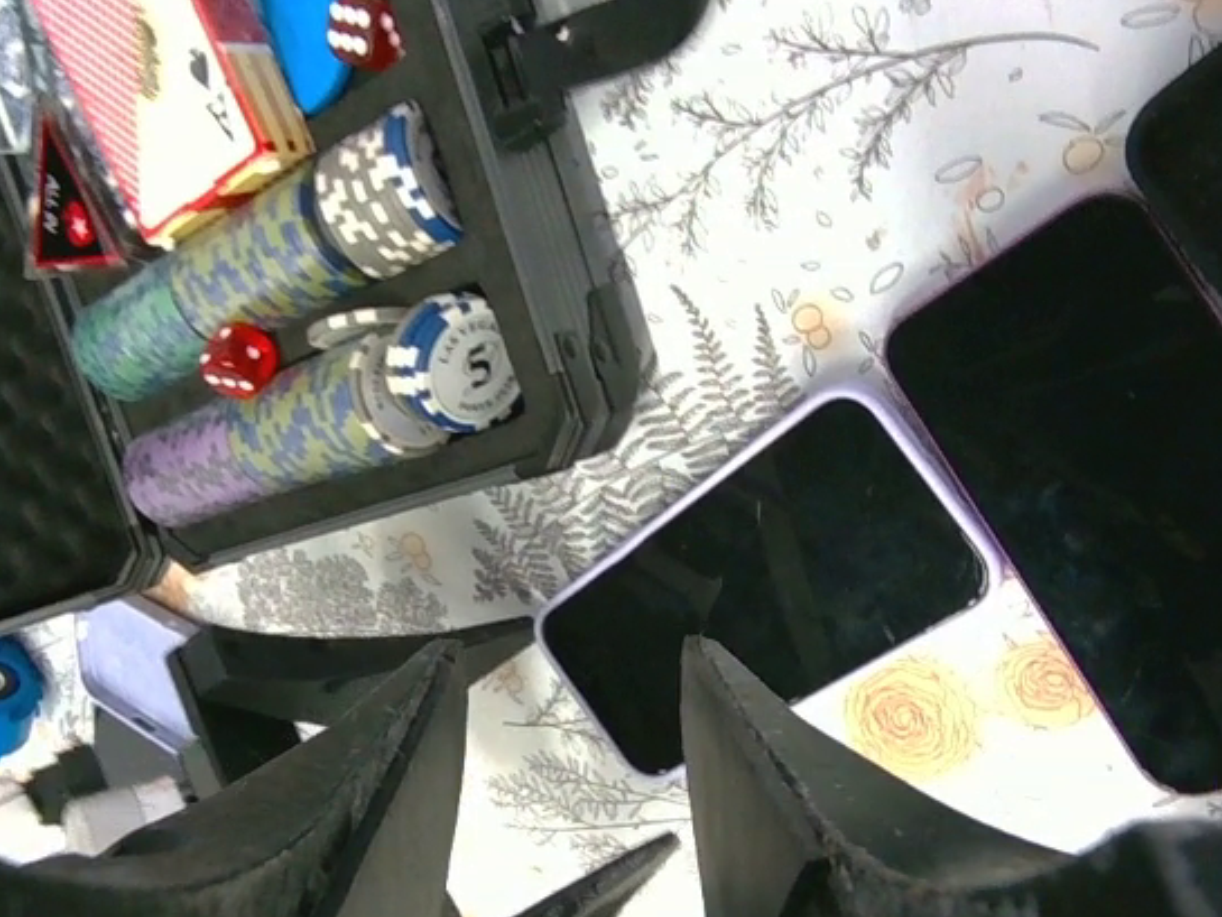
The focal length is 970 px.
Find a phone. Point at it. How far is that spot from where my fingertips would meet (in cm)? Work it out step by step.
Where the fingertips would meet: pixel (571, 655), depth ≈ 14.9 cm
Phone: pixel (821, 552), depth ≈ 28.4 cm
Ahead = object depth − fingertip depth = 28.4 − 14.9 = 13.5 cm
Right of the fingertips ≈ 7.3 cm
Down from the fingertips ≈ -1.3 cm
Distance = √(ahead² + right² + down²) = √(13.5² + 7.3² + (-1.3)²) = 15.4 cm
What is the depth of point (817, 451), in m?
0.278
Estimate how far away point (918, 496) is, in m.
0.267
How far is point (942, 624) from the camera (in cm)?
28.0
